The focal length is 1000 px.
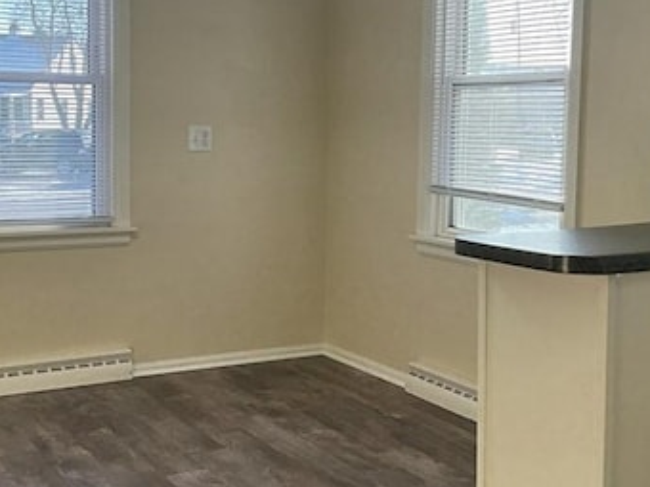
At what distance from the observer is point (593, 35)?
3.49 meters

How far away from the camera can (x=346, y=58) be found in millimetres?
4871

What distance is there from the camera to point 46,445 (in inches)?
145

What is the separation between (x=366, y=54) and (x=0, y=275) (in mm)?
1950

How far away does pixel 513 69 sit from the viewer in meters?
3.91

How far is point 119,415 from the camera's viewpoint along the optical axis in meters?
4.06

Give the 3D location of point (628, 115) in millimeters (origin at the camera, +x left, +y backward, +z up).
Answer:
(-1022, -3387, 434)

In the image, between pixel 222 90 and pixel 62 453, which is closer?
pixel 62 453

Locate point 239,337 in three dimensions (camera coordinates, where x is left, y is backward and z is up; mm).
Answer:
(419, -4948, -457)

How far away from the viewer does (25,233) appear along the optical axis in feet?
14.2

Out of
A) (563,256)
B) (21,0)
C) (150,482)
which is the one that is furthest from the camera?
(21,0)

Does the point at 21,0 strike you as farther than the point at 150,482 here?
Yes

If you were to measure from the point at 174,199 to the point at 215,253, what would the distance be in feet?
1.10

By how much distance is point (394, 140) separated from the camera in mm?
4578

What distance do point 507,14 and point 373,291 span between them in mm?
1510

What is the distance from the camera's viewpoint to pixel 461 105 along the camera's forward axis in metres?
4.19

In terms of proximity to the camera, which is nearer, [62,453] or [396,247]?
[62,453]

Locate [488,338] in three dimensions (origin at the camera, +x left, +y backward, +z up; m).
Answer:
(-0.40, -2.47, -0.23)

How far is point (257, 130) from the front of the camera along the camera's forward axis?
4.88 metres

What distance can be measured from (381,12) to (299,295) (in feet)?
4.84

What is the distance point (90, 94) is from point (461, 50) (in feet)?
5.40

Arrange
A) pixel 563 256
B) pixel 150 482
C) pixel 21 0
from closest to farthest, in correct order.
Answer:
pixel 563 256 < pixel 150 482 < pixel 21 0

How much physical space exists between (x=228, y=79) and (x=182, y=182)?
0.54m
